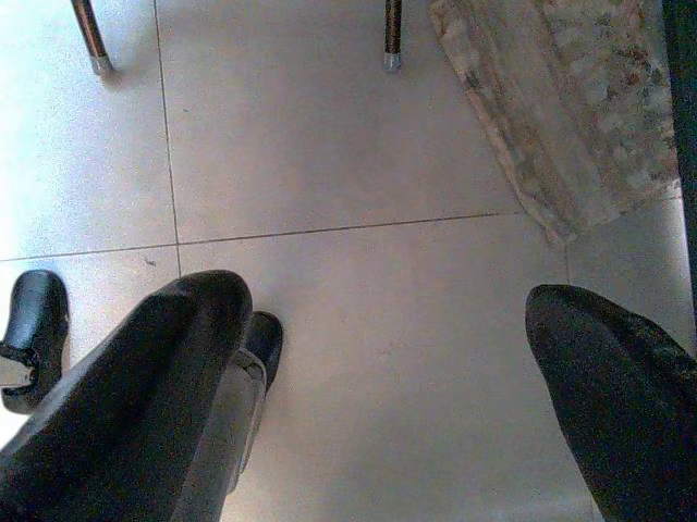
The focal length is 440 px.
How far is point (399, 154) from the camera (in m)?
0.64
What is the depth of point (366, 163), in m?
0.64
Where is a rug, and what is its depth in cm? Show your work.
Location: (566, 98)
Endpoints: (481, 123), (670, 103)
Size in the image = sqrt((670 - 481)^2 + (123 - 103)^2) = 190 px
True size: about 29.9 cm
Depth = focal length * true size / size in the image = 440 * 29.9 / 190 = 69.2 cm
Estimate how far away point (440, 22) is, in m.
0.64
